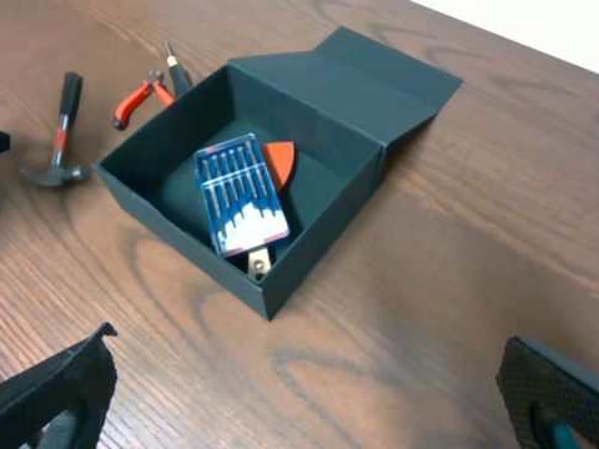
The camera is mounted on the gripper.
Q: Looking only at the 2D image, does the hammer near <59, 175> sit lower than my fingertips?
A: No
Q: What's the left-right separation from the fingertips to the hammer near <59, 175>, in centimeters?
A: Left 26.7cm
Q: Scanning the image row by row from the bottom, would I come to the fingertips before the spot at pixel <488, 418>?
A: No
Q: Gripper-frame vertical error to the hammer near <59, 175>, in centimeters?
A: Down 6.3cm
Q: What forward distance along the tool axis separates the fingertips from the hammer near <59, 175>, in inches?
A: 13.6in
